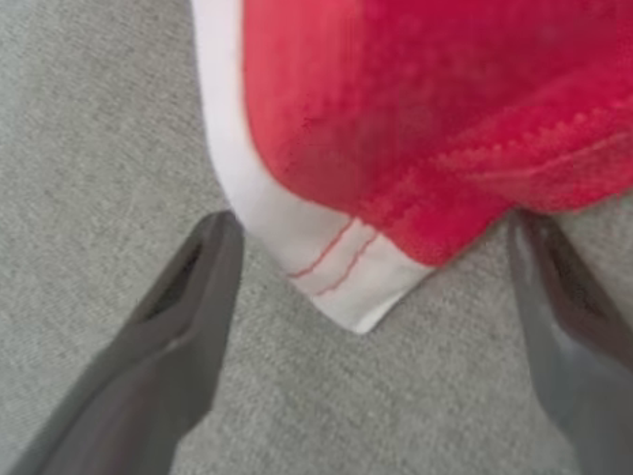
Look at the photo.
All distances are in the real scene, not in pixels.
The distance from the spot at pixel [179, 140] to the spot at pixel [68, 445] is 7.7 centimeters.
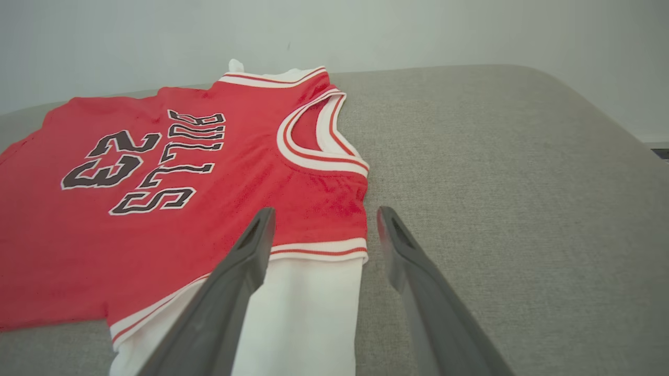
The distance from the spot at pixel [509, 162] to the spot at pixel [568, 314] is 12.5 centimeters.
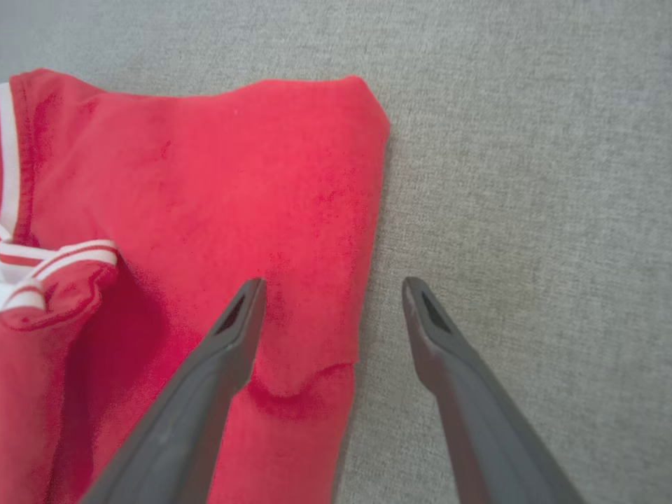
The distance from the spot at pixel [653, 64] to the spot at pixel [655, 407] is 11.3 centimeters.
